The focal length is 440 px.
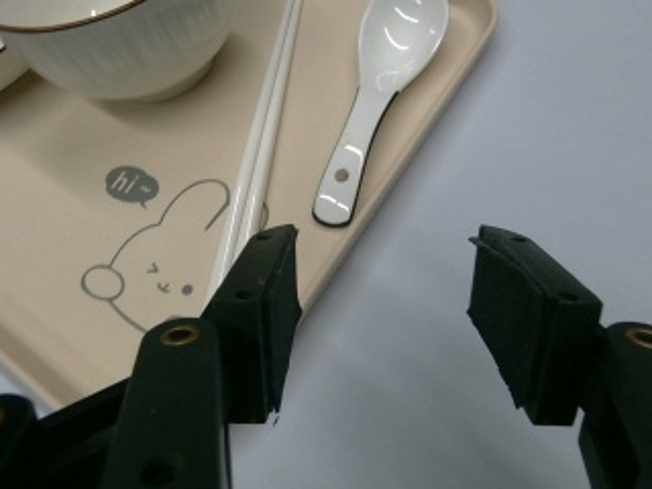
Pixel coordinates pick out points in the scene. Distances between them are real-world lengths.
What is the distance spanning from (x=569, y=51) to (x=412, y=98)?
0.081 m

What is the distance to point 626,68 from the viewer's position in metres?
0.199

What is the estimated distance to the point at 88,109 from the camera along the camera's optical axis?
0.807 feet

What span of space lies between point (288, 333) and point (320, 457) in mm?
77

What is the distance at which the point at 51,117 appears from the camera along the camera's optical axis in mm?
248

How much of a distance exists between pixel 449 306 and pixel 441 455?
0.165 ft

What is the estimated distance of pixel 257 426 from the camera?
154mm

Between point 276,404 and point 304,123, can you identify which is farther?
point 304,123

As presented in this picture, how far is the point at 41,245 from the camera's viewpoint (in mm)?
207

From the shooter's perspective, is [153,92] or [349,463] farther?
[153,92]

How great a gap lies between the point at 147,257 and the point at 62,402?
0.204 feet

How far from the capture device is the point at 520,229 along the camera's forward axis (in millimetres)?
170

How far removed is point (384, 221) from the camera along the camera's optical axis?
0.183 m

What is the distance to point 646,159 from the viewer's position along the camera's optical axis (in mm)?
175

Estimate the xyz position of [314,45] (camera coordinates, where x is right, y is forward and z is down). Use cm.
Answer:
(-0.6, 23.9, -10.7)

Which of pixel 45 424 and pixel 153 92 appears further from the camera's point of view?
pixel 153 92

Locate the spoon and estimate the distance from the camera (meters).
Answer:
[375,92], 0.199 meters

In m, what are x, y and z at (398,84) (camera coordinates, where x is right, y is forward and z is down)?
(0.033, 0.201, -0.073)
